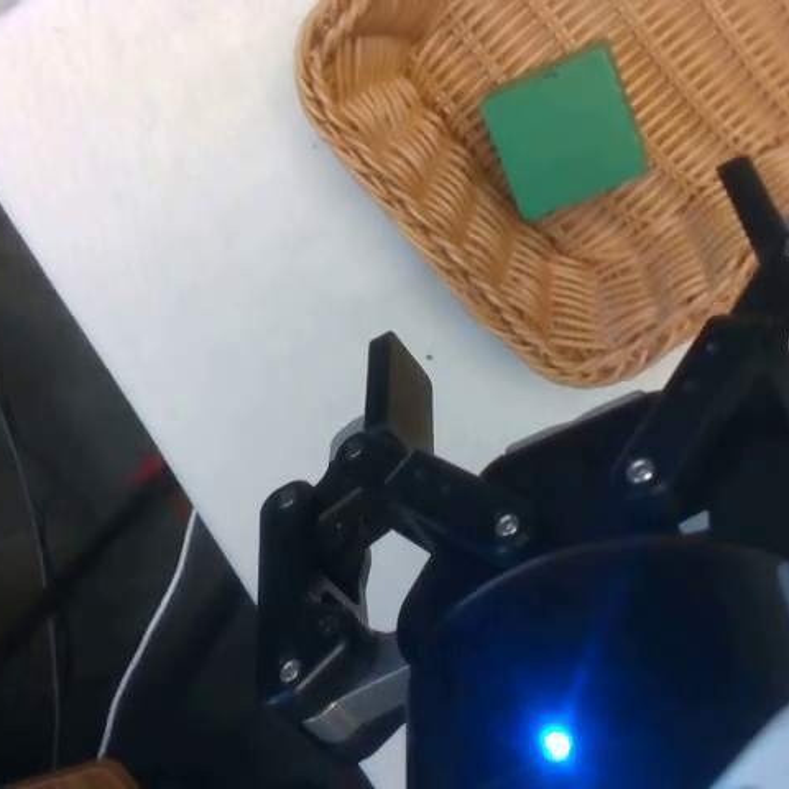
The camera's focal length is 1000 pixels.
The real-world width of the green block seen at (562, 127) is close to 0.051 m.
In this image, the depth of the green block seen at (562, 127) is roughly 0.376 m.
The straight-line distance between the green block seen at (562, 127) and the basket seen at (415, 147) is 0.072 m.
